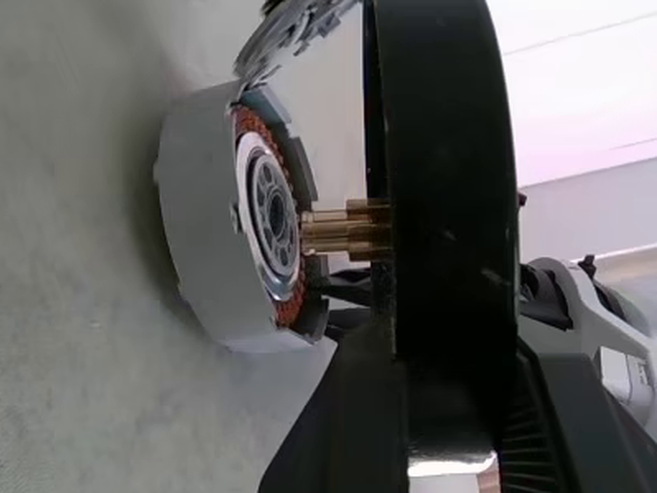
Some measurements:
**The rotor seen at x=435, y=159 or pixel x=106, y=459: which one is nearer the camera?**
the rotor seen at x=435, y=159

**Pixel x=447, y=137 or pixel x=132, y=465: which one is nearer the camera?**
pixel x=447, y=137

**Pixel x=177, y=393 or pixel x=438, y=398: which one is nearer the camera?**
pixel x=438, y=398

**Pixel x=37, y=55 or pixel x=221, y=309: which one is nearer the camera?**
pixel x=37, y=55

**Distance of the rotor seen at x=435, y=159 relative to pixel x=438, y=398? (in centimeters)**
approximately 2.9cm

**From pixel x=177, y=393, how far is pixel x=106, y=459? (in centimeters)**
approximately 3.3cm

